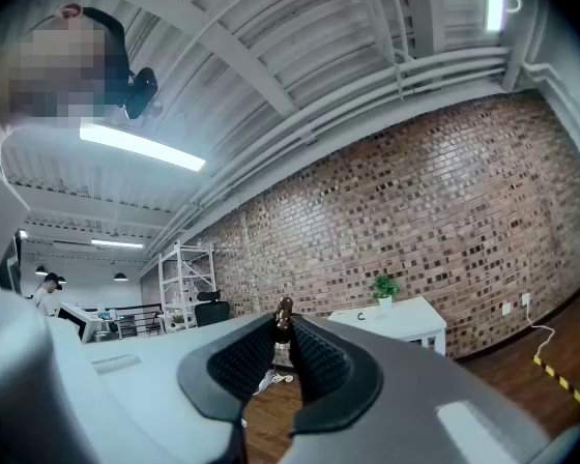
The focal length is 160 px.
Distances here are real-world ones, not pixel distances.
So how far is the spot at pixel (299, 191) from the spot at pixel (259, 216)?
0.65 meters
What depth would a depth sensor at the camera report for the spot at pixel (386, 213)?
1.27 meters
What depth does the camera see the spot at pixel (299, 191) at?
1.80 meters
